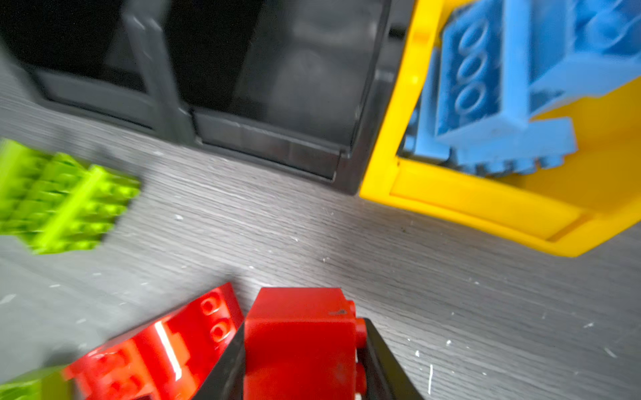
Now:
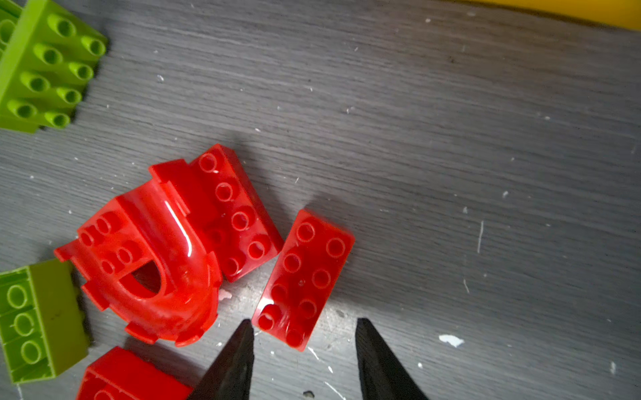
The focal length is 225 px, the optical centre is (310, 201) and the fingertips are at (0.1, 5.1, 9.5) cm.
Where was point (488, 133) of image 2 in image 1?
[432, 290]
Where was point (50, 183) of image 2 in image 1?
[70, 292]
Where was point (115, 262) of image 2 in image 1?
[116, 393]
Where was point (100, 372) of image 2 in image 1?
out of view
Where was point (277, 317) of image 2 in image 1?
out of view
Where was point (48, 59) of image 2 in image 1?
[93, 210]
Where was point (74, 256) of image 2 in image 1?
[79, 378]
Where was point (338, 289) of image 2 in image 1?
out of view
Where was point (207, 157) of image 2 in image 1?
[208, 301]
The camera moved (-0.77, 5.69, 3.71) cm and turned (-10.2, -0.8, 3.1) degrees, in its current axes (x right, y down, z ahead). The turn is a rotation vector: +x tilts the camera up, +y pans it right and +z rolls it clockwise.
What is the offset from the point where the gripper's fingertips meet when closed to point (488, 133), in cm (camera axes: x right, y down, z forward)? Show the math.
Match in image 1: (432, 290)
Lens distortion: small, but non-square pixels can throw off triangulation
Depth by eye ≈ 11.7 cm
Right of the camera ≈ 9.3 cm
Down from the camera ≈ -3.3 cm
From the fingertips = (right, down, depth) - fingertips = (9.3, -3.3, 11.7) - (0.1, 5.1, 9.5) = (9.2, -8.4, 2.2) cm
Between the fingers? no
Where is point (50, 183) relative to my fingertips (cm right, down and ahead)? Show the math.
Match in image 1: (70, 292)
Lens distortion: small, but non-square pixels can throw off triangulation
Depth by eye ≈ 15.2 cm
Right of the camera = (x - centre x) · depth / focal length = (50 - 310) · 15.2 / 225 = -17.6 cm
Down from the camera = (y - centre y) · depth / focal length = (183 - 201) · 15.2 / 225 = -1.2 cm
From the fingertips = (right, down, depth) - fingertips = (-17.6, -1.2, 15.2) - (0.1, 5.1, 9.5) = (-17.7, -6.3, 5.7) cm
Between the fingers? no
